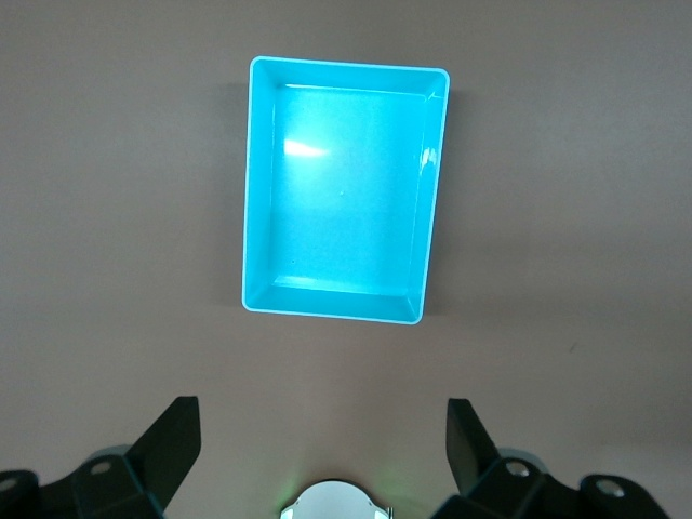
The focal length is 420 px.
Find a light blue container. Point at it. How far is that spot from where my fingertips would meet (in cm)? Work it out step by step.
Where the fingertips would meet: at (323, 422), depth ≈ 16.4 cm
Light blue container: at (344, 135), depth ≈ 61.3 cm
Forward = object depth - fingertip depth = 61.3 - 16.4 = 44.9 cm
Right of the fingertips ≈ 0.3 cm
Down from the fingertips ≈ -25.0 cm
Straight-line distance = √(forward² + right² + down²) = √(44.9² + 0.3² + (-25.0)²) = 51.4 cm
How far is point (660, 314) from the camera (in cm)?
65.2
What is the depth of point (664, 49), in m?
0.578
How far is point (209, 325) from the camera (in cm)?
67.8
